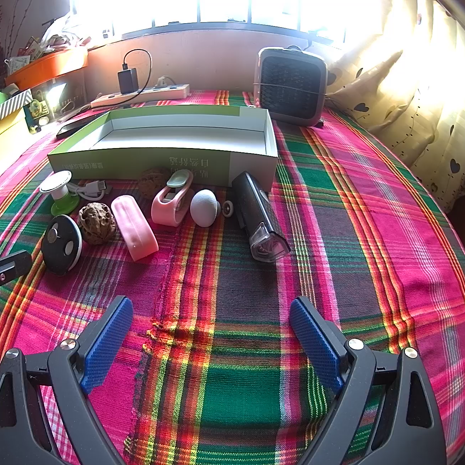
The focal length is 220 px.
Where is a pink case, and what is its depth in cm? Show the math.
Position in the image: (134, 229)
Edge pixels: (119, 232), (146, 220)
Apparent size = sqrt((146 - 119)^2 + (232 - 220)^2) = 30 px
Actual size ≈ 1.8 cm
Depth = focal length * actual size / apparent size = 220 * 1.8 / 30 = 13.2 cm
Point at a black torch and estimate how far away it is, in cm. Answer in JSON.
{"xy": [259, 218], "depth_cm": 12.8}
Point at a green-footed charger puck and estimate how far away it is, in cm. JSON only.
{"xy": [59, 190], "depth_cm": 15.7}
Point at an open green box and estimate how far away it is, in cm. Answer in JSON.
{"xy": [175, 161], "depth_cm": 17.4}
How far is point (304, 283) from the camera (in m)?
0.128
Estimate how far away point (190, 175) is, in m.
0.169
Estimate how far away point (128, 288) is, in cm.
12.8
